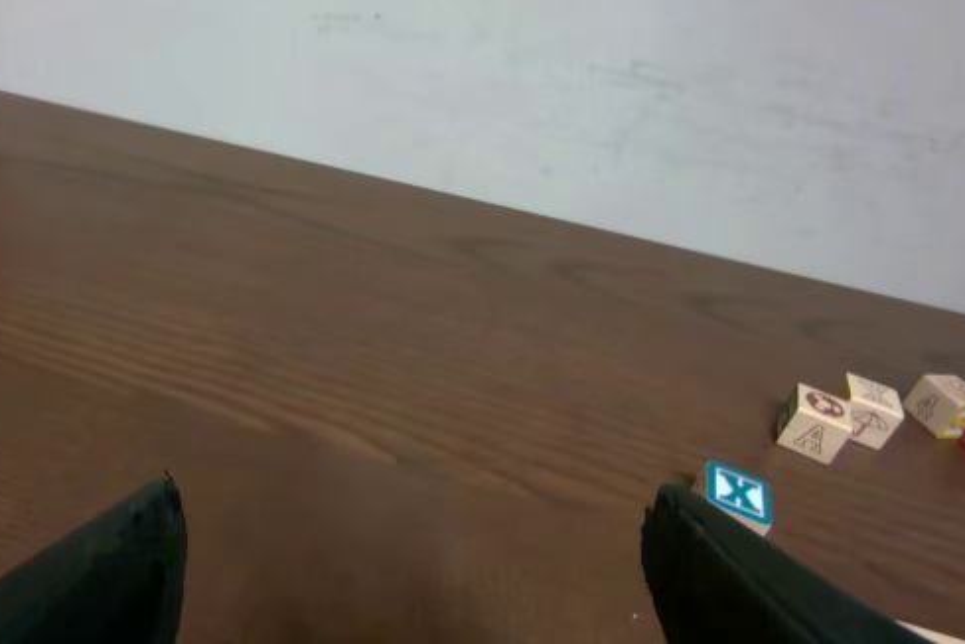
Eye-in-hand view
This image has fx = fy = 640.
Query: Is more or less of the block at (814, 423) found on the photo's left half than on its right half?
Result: less
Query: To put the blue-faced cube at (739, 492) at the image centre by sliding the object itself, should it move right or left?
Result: left
